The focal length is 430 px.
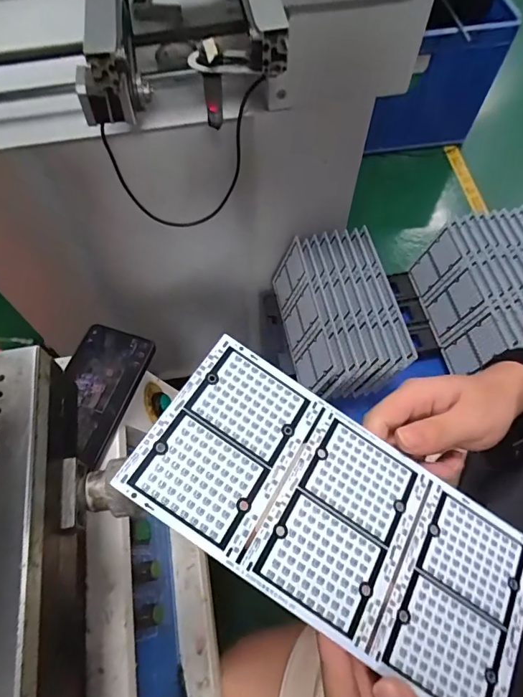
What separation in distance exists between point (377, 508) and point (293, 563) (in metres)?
0.062

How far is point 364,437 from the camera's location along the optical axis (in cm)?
28.1

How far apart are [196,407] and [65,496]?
0.092 metres

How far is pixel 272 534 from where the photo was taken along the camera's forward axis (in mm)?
239

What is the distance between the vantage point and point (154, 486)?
233 mm

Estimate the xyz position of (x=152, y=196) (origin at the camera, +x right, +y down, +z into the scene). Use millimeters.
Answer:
(-157, -214, 624)

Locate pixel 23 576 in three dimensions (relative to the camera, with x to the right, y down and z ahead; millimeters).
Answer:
(-110, 106, 192)

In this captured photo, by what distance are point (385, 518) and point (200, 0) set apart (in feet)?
2.300

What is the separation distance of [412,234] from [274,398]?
129.1cm

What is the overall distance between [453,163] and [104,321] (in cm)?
139.8

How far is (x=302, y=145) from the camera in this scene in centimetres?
58.9

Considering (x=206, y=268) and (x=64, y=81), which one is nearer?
(x=64, y=81)

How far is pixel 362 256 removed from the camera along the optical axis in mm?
678

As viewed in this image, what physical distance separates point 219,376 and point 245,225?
0.480 metres

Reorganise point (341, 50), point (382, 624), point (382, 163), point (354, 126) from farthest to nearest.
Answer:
point (382, 163) > point (354, 126) > point (341, 50) > point (382, 624)

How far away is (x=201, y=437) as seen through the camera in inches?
9.92

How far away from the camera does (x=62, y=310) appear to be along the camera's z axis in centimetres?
78.2

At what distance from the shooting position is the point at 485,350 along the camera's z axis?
2.087 ft

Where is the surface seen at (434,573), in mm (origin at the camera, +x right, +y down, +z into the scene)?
(101, 133, 254)

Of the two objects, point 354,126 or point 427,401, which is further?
point 354,126

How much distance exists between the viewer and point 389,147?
157.6cm

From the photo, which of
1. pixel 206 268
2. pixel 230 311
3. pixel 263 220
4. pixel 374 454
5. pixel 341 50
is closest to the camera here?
pixel 374 454

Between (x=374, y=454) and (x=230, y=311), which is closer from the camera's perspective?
(x=374, y=454)
